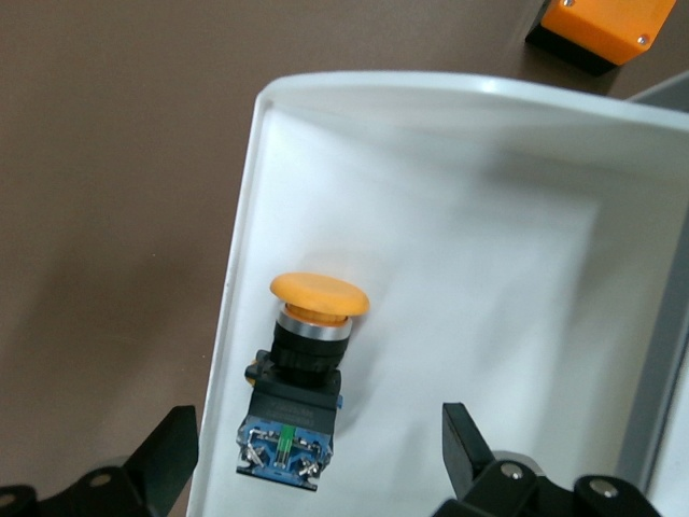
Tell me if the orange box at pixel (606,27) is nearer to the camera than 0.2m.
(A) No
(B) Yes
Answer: (A)
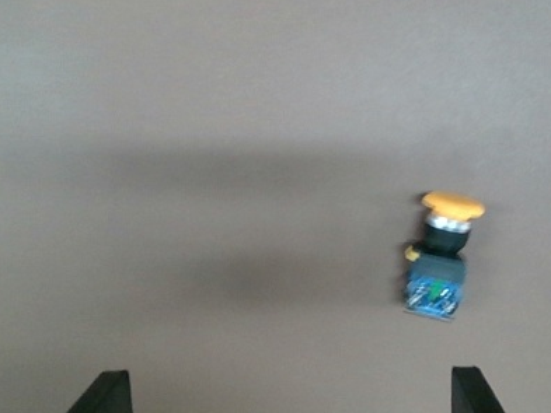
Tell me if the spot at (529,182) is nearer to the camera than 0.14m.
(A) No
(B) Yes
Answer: (A)
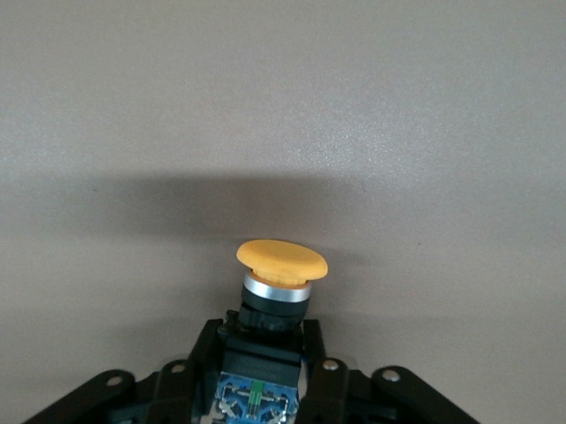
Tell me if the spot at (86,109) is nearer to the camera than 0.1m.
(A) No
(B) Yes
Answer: (A)
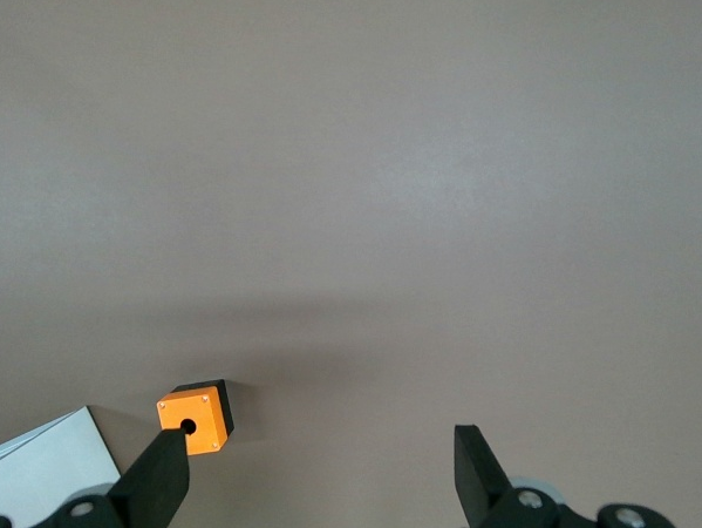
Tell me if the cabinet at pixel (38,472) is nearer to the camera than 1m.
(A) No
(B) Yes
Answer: (B)
